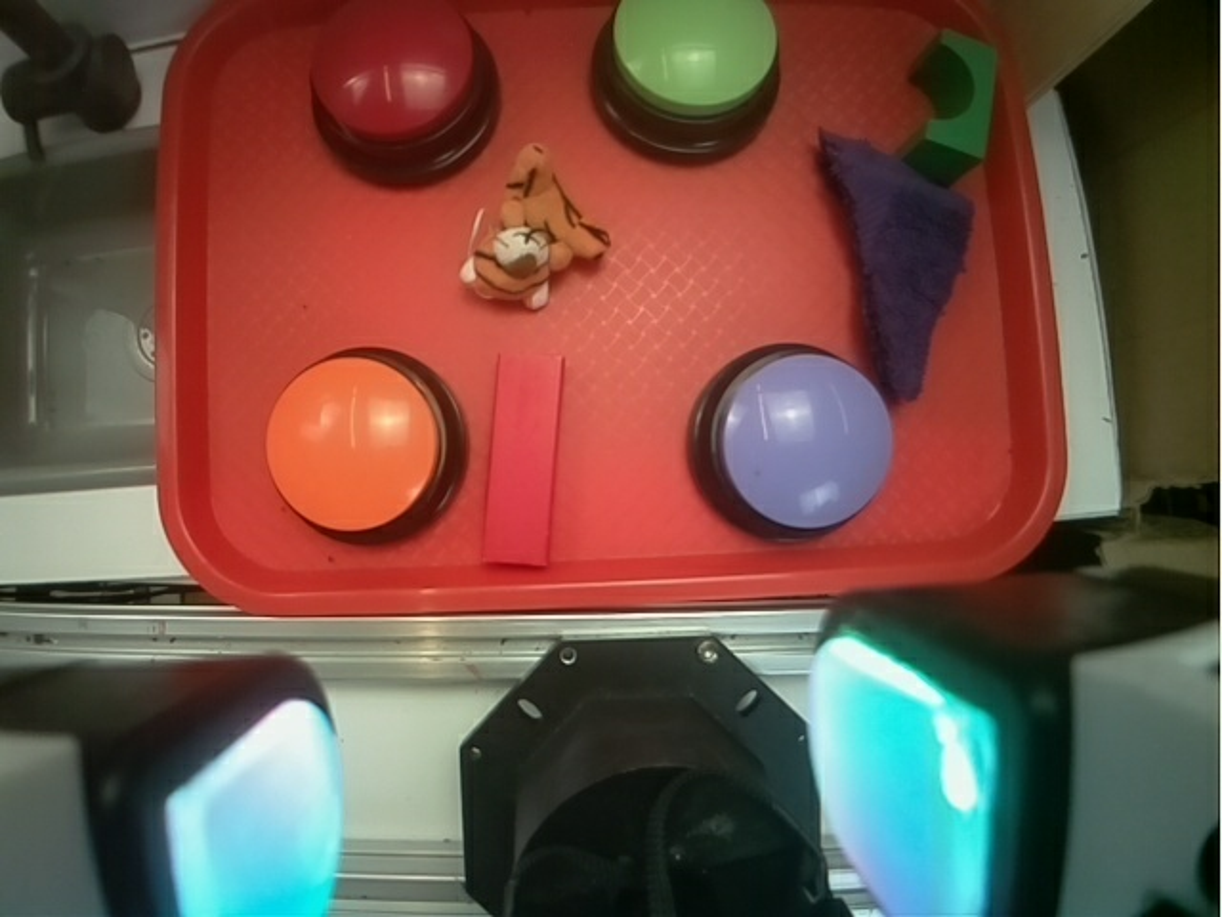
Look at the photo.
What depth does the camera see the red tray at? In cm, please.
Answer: Approximately 28.0 cm
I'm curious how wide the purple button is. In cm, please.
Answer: Approximately 8.2 cm
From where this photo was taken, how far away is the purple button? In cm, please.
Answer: Approximately 25.7 cm
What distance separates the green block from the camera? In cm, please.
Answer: Approximately 28.1 cm
